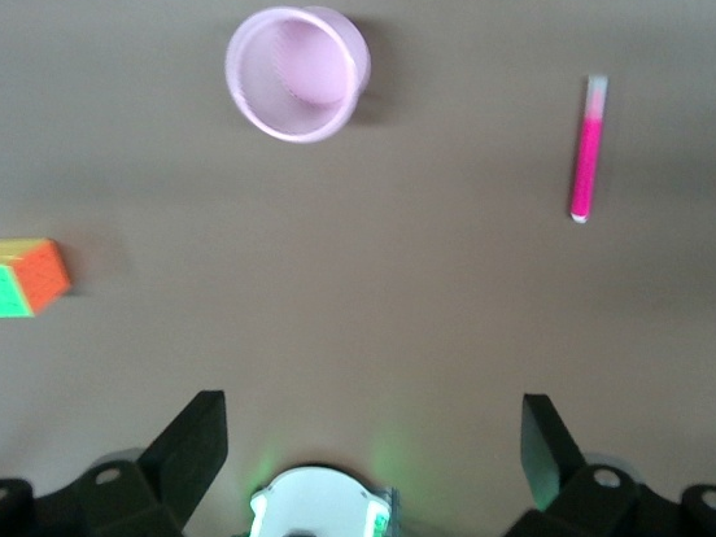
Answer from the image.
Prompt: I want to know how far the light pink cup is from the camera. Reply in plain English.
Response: That's 427 mm.

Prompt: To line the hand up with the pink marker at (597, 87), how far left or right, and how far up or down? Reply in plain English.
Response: Jog 173 mm to the right and 164 mm up.

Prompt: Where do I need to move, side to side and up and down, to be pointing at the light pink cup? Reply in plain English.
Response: The offset is 83 mm to the left and 186 mm up.

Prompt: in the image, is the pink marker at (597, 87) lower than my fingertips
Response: No.

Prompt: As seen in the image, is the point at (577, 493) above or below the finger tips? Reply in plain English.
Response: In the image, the point at (577, 493) is below the finger tips.

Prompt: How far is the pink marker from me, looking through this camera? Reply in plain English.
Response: Estimated at 427 mm.

